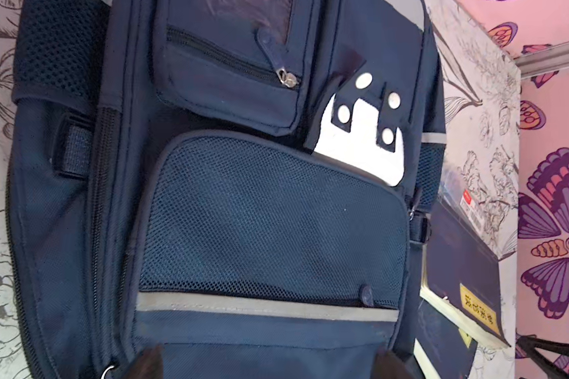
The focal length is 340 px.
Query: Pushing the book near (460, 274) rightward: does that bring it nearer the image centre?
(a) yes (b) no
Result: b
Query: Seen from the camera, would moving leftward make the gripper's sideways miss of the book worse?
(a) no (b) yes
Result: b
